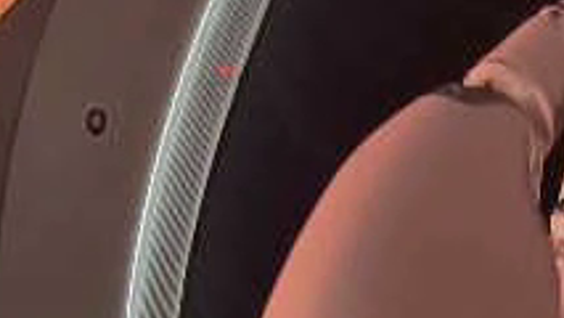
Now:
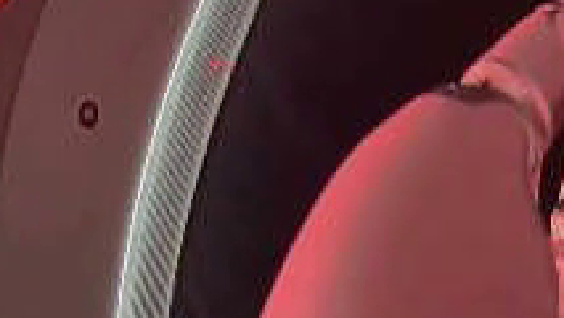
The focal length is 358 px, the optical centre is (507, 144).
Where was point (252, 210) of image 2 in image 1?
[259, 217]
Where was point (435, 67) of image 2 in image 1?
[438, 69]
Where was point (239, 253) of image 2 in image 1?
[246, 259]
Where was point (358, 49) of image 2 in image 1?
[365, 54]
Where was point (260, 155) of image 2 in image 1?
[267, 161]
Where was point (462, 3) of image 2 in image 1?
[470, 9]
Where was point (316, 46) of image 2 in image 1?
[323, 52]
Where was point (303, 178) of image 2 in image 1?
[310, 185]
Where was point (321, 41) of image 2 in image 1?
[328, 46]
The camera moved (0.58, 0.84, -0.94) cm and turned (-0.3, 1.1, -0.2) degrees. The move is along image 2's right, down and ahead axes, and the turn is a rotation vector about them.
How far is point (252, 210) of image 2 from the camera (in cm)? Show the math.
Match in image 1: (259, 217)
Lens distortion: too large to triangulate
Depth by eye ≈ 91.8 cm
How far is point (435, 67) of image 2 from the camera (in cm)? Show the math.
Match in image 1: (438, 69)
Lens distortion: too large to triangulate
Depth by eye ≈ 85.7 cm
